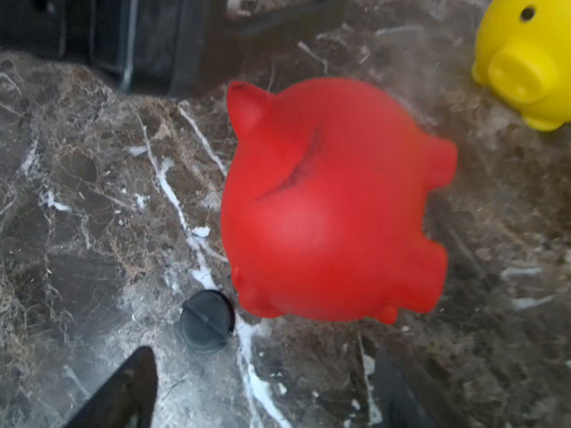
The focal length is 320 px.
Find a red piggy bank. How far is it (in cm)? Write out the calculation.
Pixel: (336, 165)
Opposite edges: (223, 194), (424, 204)
Apparent size = sqrt((424 - 223)**2 + (204 - 194)**2) = 201 px
True size ~ 8.5 cm
Distance from the camera = focal length * true size / apparent size = 320 * 8.5 / 201 = 13.5 cm
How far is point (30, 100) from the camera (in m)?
0.288
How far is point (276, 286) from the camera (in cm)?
13.0
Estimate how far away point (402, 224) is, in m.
0.127
